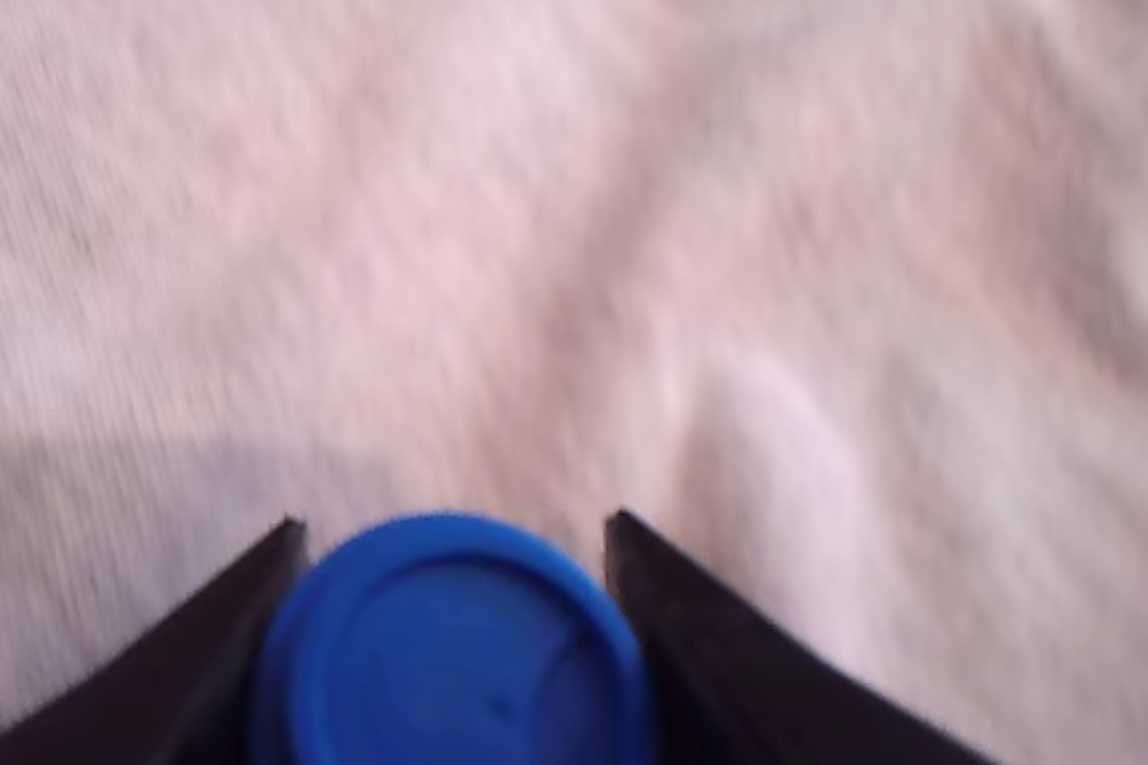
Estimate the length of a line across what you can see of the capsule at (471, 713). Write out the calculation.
Physical size: about 3.3 cm
Edges: (251, 713), (652, 713)
Size in the image = 652 - 251 = 401 px
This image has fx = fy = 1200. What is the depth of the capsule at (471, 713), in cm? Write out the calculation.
Depth = focal length * physical size / size in the image = 1200 * 3.3 / 401 = 9.9 cm
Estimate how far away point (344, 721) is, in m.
0.096
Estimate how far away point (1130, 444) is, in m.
0.180
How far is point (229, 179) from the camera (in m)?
0.187
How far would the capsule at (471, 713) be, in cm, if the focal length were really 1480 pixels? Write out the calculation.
Depth = focal length * physical size / size in the image = 1480 * 3.3 / 401 = 12.2 cm
